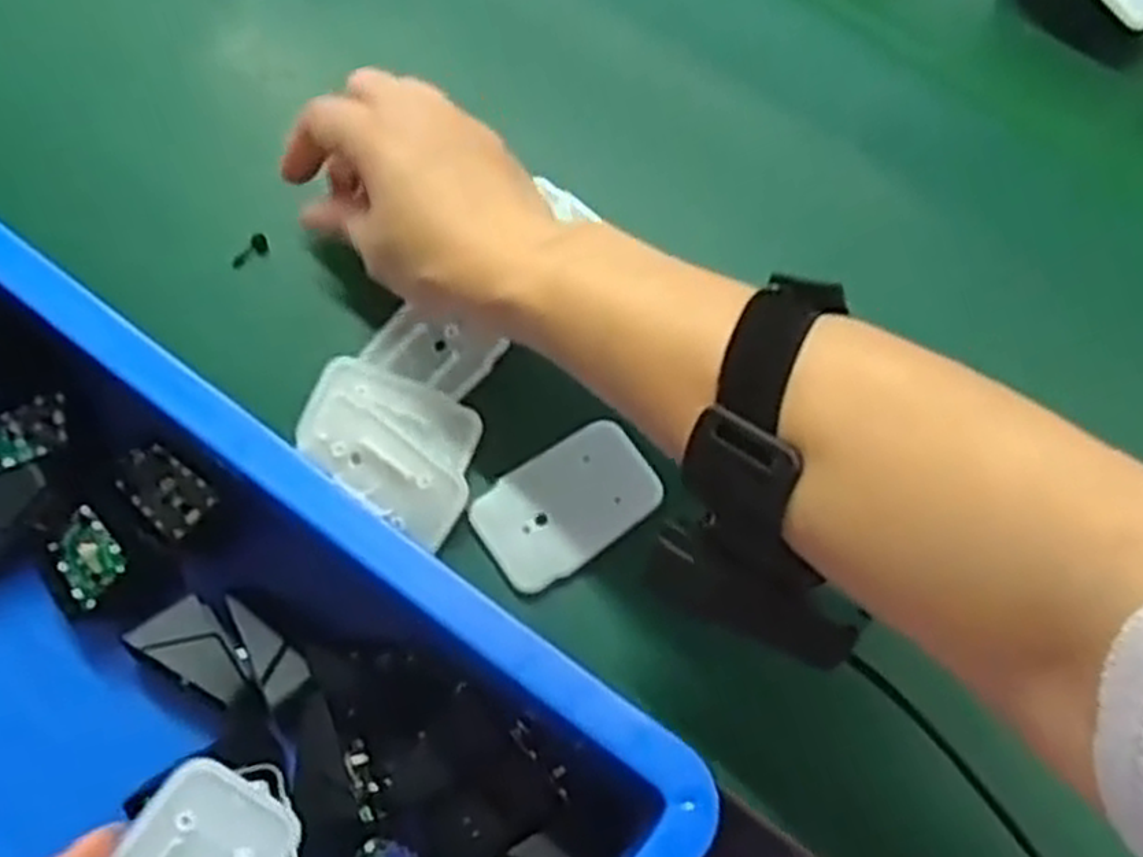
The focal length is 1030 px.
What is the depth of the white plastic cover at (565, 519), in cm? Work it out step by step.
Opposite edges: (491, 559), (644, 457)
Real size ≈ 7.2 cm
Size in the image = √((644 - 491)² + (559 - 457)²) = 184 px
Depth = focal length · real size / size in the image = 1030 · 7.2 / 184 = 40.3 cm
